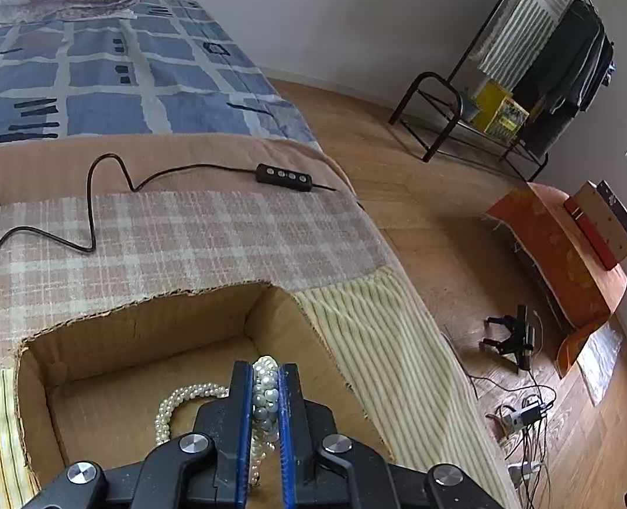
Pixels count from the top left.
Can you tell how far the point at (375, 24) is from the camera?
1.522 m
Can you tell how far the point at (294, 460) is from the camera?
0.073 m
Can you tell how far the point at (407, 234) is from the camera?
1.147 m
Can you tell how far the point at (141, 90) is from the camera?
0.476 m
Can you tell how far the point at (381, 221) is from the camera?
1.124 m
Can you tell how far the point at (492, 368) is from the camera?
0.929 m
